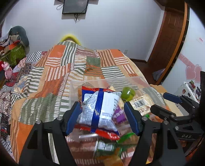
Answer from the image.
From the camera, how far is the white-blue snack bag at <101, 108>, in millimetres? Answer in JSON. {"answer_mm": 116}
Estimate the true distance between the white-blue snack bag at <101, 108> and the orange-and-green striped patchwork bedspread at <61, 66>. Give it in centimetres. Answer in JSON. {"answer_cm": 44.4}
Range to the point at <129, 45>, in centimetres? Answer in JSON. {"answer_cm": 160.9}
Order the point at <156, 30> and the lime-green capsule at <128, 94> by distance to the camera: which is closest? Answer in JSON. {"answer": "lime-green capsule at <128, 94>"}
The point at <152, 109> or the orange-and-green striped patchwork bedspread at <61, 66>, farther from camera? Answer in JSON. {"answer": "orange-and-green striped patchwork bedspread at <61, 66>"}
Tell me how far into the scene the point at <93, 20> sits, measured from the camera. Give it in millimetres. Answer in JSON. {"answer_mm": 1045}
